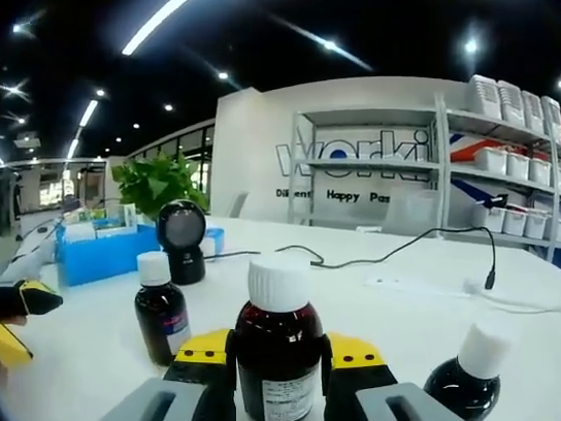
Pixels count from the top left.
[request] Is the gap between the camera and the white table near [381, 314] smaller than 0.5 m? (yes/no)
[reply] yes
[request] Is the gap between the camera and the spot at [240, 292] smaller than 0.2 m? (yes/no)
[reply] no
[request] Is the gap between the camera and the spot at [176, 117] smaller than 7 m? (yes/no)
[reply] yes
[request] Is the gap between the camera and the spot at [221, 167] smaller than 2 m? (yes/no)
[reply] no
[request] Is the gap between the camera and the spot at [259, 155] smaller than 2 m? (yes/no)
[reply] no
